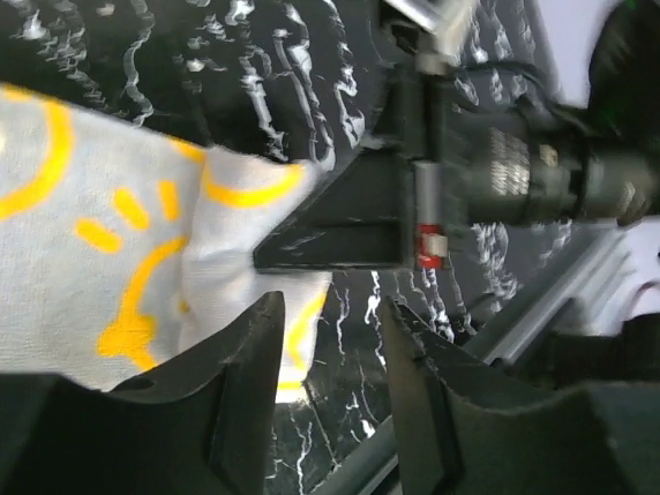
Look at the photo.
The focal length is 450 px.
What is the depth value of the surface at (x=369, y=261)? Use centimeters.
Maybe 21.9 centimeters.
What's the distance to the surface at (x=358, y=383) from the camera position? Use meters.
Approximately 0.302 meters.
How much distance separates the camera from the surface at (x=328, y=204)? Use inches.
About 8.9 inches.
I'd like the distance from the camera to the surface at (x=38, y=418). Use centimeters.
Roughly 3.2 centimeters from the viewpoint.
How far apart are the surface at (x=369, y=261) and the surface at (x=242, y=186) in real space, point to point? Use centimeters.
~7.2 centimeters
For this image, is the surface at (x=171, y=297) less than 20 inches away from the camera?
yes
